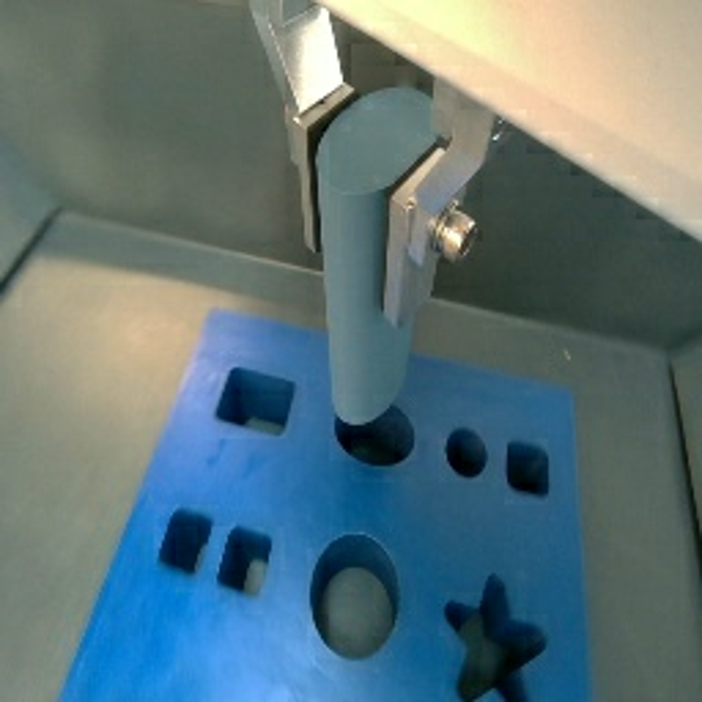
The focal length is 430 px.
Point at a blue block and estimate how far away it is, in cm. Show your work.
Pixel: (462, 500)
Edge pixels: (135, 507), (577, 507)
Size in the image = 577 - 135 = 442 px
Real size ≈ 23.3 cm
Distance = focal length · real size / size in the image = 430 · 23.3 / 442 = 22.7 cm
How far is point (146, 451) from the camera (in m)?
0.295
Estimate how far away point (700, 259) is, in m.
0.277
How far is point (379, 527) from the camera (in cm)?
21.9
